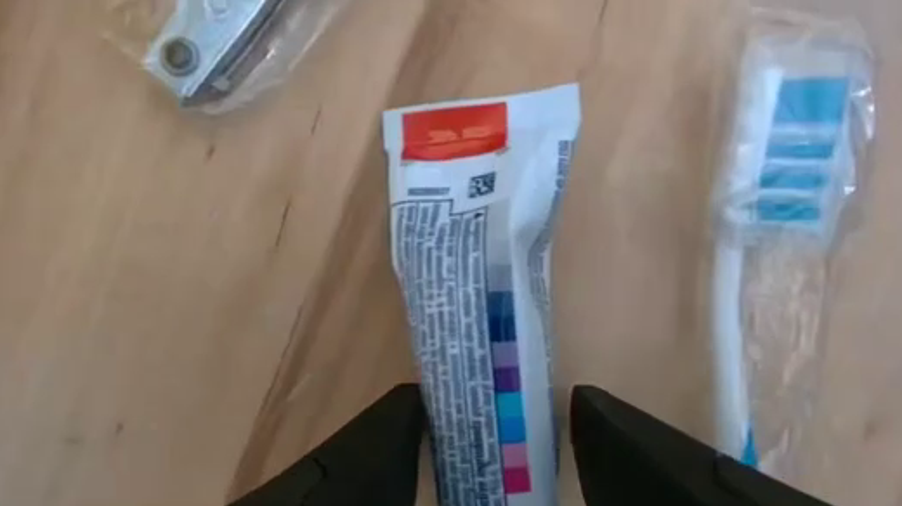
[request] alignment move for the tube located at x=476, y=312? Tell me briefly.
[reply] I'd say 0.005 m to the left and 0.025 m up.
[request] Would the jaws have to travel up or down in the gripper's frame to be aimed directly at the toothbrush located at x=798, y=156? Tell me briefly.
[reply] Move up.
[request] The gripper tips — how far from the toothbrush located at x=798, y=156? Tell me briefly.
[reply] 0.074 m in a straight line.
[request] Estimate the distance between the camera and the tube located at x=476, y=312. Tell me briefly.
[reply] Roughly 0.091 m from the viewpoint.
